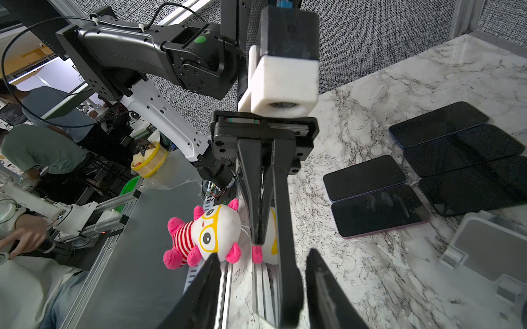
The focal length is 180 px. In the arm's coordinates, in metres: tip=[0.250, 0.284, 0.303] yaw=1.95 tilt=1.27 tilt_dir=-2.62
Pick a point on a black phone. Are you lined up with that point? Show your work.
Black phone: at (388, 209)
Spot straight below the gripper: (331, 321)
Offset right in the image ≈ 0.144 m
Offset up in the image ≈ 0.141 m
Image right, in the arm's axes = (cos(yaw), sin(yaw)) = (cos(1.95), sin(1.95)) = (-0.370, 0.929)
Image up, in the arm's axes = (-sin(yaw), cos(yaw)) = (-0.929, -0.370)
Move = offset right · image right + offset up · image up = 0.144 · (-0.370, 0.929) + 0.141 · (-0.929, -0.370) = (-0.184, 0.082) m
New position = tip + move = (0.250, 0.284) + (-0.184, 0.082) = (0.066, 0.366) m
Length of the move = √((-0.184)² + 0.082²) = 0.201 m
Lined up (within 0.02 m)? 0.201 ≥ 0.02, so no
